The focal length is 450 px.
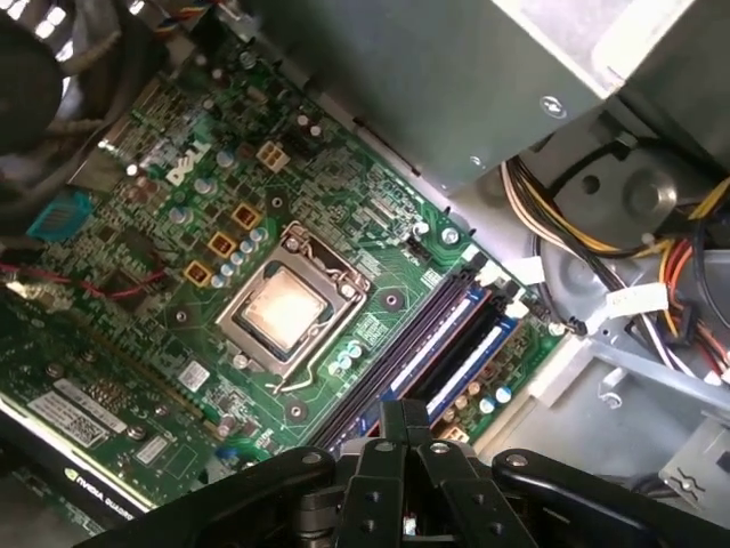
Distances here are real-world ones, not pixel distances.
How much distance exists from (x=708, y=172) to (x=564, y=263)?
85 mm

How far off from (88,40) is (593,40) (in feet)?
0.463

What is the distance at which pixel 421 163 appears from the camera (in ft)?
0.702

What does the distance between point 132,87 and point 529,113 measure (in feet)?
0.471

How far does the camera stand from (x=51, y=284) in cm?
22.5

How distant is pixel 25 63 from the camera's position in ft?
0.409

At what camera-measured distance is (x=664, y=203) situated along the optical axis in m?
0.239

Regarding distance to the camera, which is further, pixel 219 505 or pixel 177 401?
pixel 177 401

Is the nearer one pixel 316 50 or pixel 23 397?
pixel 23 397

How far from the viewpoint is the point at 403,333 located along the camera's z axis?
0.223 m

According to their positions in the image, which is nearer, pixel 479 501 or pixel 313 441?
pixel 479 501

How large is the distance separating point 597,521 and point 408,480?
0.158 feet

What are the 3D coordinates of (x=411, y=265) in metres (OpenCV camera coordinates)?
(0.023, -0.007, 0.227)

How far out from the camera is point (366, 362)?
230mm

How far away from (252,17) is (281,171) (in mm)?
71

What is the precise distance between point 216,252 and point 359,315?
0.257 ft

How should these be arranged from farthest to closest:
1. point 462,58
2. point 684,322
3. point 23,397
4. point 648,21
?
point 684,322 > point 23,397 > point 462,58 > point 648,21

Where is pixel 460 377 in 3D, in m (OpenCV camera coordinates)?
(0.043, 0.045, 0.205)

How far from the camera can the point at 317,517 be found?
102 millimetres

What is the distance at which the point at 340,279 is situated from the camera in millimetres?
223

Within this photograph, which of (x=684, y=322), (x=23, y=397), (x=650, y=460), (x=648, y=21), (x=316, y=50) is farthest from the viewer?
(x=650, y=460)

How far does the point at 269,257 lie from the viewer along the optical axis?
0.222 metres

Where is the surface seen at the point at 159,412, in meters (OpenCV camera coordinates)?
(-0.093, 0.060, 0.202)
